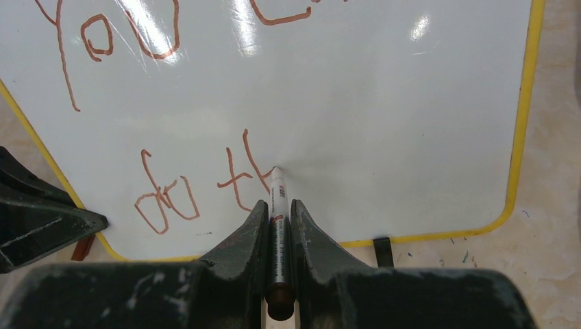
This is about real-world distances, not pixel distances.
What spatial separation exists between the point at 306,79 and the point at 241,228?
115 mm

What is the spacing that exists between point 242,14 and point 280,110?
6.2 centimetres

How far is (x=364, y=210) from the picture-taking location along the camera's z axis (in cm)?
23.0

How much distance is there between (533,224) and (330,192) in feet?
0.583

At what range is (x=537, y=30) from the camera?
0.519ft

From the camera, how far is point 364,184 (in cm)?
21.9

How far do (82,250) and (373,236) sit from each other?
320 millimetres

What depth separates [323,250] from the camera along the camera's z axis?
8.7 centimetres

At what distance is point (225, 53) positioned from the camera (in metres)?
0.185

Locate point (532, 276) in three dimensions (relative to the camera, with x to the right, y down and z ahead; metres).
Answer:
(0.191, 0.087, 0.232)

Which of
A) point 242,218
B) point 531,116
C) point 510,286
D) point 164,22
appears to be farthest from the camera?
point 531,116

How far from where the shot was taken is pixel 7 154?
0.887 ft

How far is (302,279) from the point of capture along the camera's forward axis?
3.05 inches

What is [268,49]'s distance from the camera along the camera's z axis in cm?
18.0

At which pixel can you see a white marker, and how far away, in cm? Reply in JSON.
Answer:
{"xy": [278, 205], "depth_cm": 14.0}

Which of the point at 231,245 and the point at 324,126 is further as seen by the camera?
the point at 324,126

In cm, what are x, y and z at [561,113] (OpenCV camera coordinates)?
(25.7, -5.0, 27.8)

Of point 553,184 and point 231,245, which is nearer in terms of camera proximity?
point 231,245
